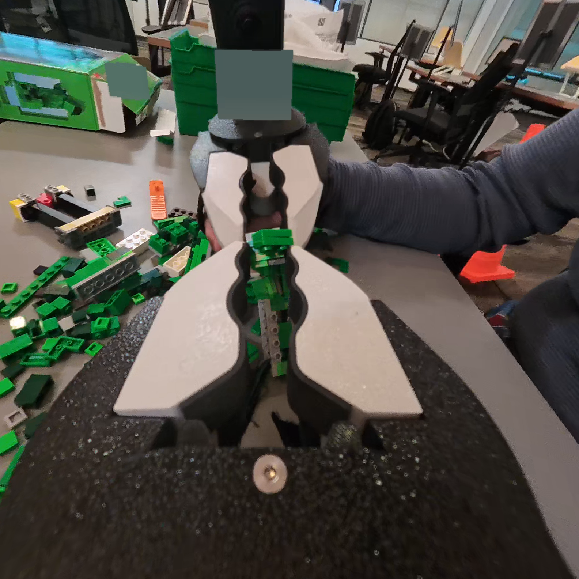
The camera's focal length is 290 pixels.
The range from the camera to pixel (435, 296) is 30 cm.
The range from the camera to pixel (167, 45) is 134 cm.
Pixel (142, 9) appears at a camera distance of 386 cm.
